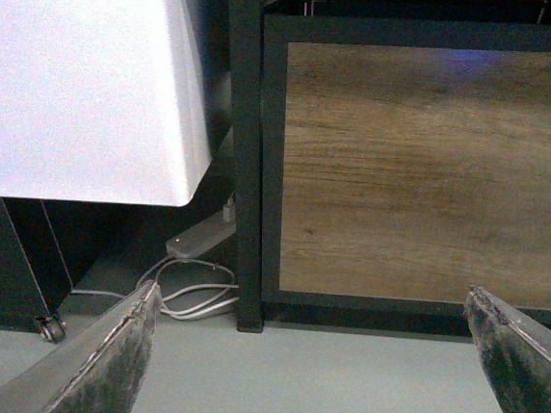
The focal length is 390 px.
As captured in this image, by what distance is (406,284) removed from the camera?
63.7 cm

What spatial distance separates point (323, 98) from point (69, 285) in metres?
0.639

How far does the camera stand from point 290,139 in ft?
1.745

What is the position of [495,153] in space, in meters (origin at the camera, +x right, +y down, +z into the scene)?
(0.295, -0.071, 0.511)

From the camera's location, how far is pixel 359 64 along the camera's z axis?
0.478 meters

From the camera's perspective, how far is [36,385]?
63 mm

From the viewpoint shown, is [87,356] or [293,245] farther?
[293,245]

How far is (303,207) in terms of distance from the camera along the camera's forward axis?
0.586 meters

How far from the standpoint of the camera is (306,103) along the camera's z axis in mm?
506

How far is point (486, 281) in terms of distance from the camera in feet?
2.008

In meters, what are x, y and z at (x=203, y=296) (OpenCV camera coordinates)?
(-0.153, 0.191, 0.815)

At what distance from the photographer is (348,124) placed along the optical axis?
514 millimetres

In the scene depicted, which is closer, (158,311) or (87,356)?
(87,356)

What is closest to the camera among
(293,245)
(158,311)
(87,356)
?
(87,356)

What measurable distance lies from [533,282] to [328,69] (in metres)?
0.468

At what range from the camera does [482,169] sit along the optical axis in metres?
0.524

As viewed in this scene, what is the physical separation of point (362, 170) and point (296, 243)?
0.536 feet

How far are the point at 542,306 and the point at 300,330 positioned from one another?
0.421 metres

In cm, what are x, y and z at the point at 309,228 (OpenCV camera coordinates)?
(5.4, 3.5, 60.6)

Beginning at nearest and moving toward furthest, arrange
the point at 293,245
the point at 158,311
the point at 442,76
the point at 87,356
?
the point at 87,356
the point at 158,311
the point at 442,76
the point at 293,245

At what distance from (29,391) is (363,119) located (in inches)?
19.45

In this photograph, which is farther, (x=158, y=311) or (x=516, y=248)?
(x=516, y=248)

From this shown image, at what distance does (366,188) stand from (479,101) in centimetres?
18.0
